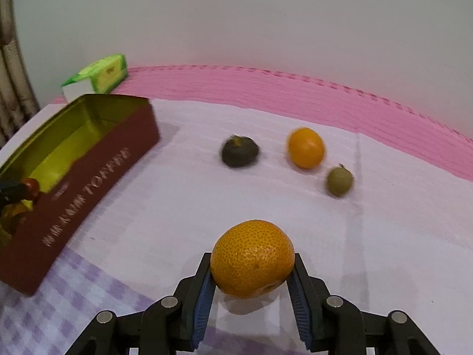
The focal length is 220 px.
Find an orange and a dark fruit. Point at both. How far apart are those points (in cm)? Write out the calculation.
Orange: at (253, 256), depth ≈ 9.3 cm
Dark fruit: at (239, 151), depth ≈ 19.4 cm
Offset across the image ≈ 6.9 cm
Depth offset = 19.4 − 9.3 = 10.1 cm
Total distance = √(offset across the image² + depth offset²) = √(6.9² + 10.1²) = 12.2 cm
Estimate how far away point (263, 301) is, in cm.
13.3
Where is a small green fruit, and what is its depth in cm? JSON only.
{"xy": [340, 179], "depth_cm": 17.7}
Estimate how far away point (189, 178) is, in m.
0.198
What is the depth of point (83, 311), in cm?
11.5
